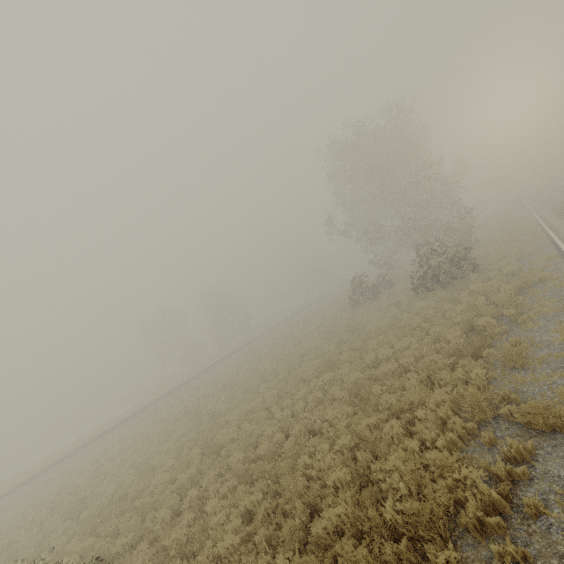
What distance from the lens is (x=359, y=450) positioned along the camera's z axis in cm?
775

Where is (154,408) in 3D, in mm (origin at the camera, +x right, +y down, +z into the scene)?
(-13258, 13166, 29359)

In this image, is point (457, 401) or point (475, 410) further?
point (457, 401)

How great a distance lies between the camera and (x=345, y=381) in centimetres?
1207

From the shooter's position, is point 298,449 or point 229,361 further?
point 229,361

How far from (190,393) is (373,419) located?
80.4ft

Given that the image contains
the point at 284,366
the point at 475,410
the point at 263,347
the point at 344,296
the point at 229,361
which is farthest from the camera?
the point at 344,296

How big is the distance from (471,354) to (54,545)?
16.8 m

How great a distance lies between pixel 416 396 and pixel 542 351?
3.61m

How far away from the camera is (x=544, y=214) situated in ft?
85.1

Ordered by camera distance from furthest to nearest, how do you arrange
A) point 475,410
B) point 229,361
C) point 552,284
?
point 229,361 → point 552,284 → point 475,410

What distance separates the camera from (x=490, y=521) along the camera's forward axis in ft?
13.8

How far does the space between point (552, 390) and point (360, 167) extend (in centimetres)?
2537

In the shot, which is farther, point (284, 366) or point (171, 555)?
point (284, 366)

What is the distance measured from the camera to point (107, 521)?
10.6m

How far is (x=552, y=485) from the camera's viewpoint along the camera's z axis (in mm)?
4480

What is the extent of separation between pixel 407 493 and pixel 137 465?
1359cm

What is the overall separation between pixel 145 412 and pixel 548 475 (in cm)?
3294

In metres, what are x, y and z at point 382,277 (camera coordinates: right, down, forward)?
(10.29, -0.49, 28.75)

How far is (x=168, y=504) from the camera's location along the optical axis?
30.4 feet

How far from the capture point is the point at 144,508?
9.68 metres
